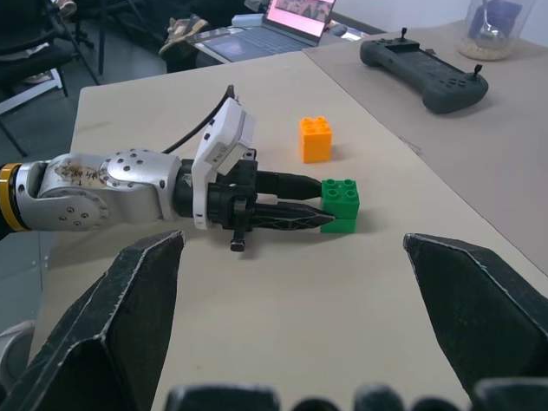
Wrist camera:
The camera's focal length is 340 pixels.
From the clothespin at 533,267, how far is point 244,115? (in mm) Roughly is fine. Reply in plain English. I can't see the clothespin here.
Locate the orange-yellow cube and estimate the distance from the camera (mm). 316,138, 366 millimetres
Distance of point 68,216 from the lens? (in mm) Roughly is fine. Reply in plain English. Somewhere near 273 millimetres.
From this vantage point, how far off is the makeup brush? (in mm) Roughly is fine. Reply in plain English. This image doesn't seem to have a makeup brush in it.
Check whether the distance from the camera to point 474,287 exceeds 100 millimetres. no
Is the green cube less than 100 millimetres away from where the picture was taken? no
